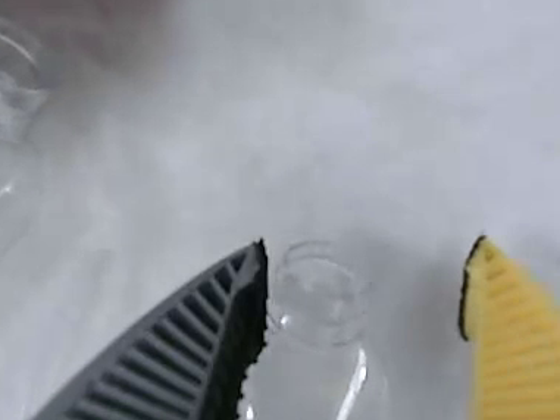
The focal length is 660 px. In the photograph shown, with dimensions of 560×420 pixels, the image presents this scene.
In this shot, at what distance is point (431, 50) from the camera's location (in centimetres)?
12.5

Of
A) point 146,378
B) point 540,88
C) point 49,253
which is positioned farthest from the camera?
point 49,253

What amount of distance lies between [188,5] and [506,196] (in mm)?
76

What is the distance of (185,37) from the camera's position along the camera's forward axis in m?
0.133

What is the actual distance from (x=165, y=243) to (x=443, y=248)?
0.064 meters

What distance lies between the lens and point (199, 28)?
0.431ft

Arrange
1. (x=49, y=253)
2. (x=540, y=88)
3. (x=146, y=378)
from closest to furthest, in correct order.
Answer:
(x=146, y=378) → (x=540, y=88) → (x=49, y=253)

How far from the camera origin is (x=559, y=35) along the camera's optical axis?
119mm

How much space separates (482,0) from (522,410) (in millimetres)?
72

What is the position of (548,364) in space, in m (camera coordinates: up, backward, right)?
(-0.022, -0.095, 0.039)

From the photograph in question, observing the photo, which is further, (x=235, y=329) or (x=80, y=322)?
(x=80, y=322)

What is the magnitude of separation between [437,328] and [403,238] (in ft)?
0.084

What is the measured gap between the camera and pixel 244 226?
0.152 meters

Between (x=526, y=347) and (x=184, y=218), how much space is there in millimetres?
83

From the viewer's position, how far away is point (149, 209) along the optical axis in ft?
0.508

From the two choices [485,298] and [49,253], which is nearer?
[485,298]

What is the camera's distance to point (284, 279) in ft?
0.516

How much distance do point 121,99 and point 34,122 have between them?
2.2 centimetres

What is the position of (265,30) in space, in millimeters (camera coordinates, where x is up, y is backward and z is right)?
(35, -129, -3)

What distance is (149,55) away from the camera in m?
0.136

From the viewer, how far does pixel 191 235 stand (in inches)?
6.15

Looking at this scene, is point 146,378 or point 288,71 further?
point 288,71

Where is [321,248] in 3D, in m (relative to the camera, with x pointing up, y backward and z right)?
(-0.009, -0.151, 0.009)
